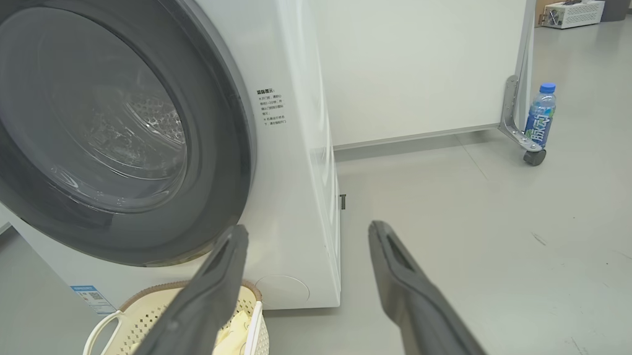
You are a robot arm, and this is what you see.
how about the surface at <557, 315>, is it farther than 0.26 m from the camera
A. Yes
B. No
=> A.
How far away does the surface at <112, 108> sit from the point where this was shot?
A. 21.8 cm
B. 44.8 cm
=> B.
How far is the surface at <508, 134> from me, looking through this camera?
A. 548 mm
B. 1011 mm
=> B.
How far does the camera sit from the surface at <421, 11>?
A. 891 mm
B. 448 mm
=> A.
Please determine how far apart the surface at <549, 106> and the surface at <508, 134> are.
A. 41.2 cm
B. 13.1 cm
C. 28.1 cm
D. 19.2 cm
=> B.
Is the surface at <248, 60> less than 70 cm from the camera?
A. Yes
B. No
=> A.
